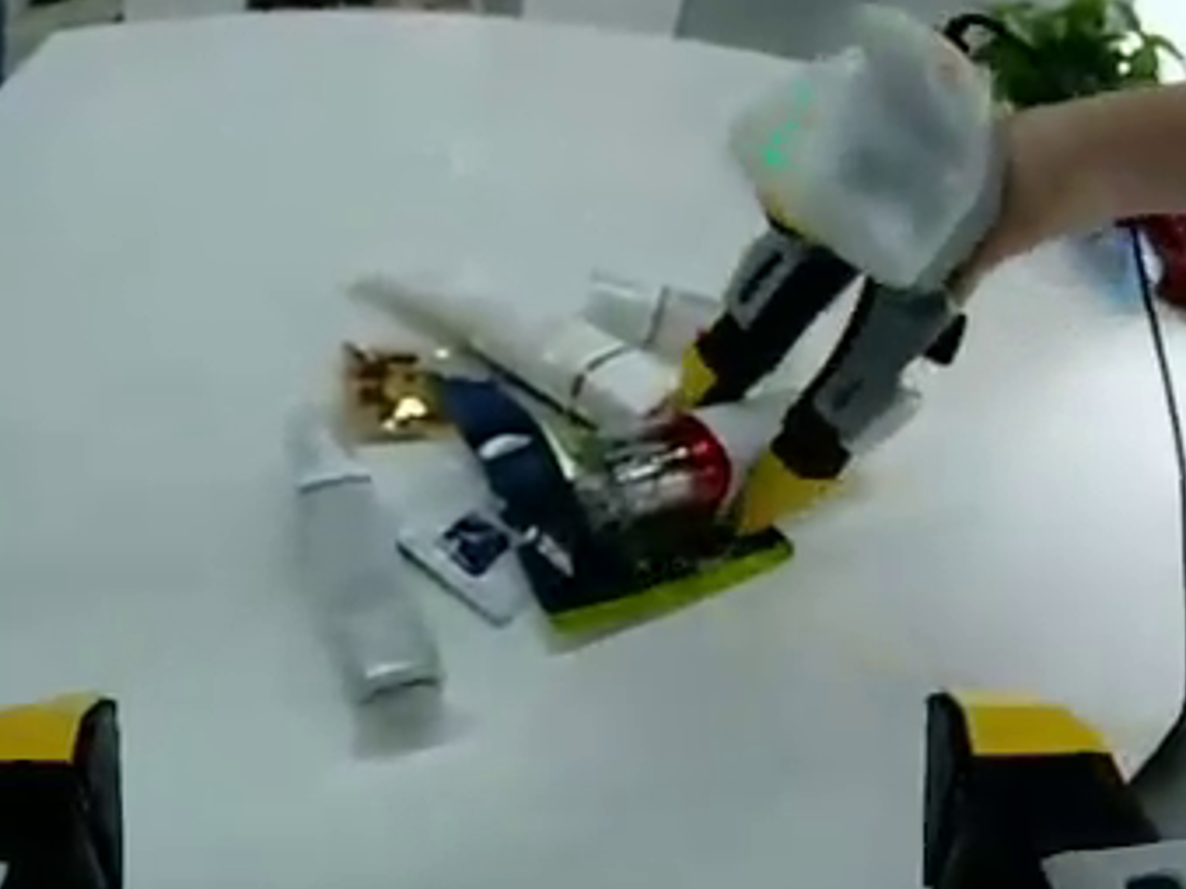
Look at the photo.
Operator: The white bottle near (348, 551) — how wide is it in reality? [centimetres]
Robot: 3.2 centimetres, roughly.
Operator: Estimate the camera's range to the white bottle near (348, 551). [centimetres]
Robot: The white bottle near (348, 551) sits about 23.6 centimetres away.
